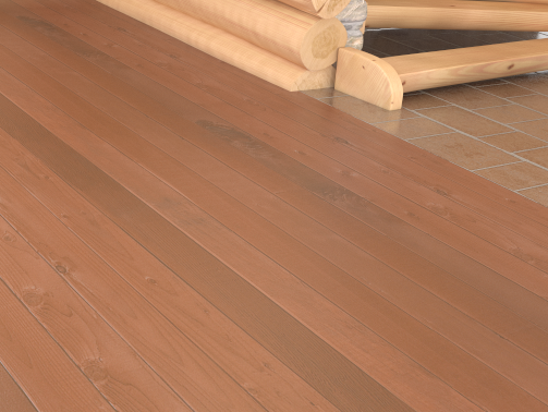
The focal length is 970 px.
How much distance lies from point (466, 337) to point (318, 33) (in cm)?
307

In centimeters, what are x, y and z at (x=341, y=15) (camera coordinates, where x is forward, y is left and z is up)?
(608, -43, 120)

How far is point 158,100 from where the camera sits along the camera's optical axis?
5635 millimetres

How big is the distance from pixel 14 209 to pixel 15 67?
2240 millimetres

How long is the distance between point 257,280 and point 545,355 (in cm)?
107

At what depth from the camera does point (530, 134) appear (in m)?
5.64

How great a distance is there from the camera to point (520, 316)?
11.5 ft

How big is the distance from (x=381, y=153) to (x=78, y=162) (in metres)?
1.58

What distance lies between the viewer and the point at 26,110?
5.26 metres

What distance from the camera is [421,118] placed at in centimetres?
576

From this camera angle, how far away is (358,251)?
394cm

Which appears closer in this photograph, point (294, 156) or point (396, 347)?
point (396, 347)

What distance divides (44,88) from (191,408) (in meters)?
3.29

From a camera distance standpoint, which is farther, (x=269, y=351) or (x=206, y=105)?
(x=206, y=105)

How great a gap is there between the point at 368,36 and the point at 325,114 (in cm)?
230

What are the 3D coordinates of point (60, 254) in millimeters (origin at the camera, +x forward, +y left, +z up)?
(3691, 807, -184)

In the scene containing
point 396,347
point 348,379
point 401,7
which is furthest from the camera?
point 401,7

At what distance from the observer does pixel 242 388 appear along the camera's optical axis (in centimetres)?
294

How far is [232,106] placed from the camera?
5.66m

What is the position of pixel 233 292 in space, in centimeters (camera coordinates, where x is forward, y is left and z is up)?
(352, 15, -31)

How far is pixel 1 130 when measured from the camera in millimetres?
4936

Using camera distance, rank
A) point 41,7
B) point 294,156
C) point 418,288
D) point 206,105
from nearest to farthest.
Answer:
point 418,288 → point 294,156 → point 206,105 → point 41,7

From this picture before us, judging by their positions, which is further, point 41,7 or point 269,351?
point 41,7
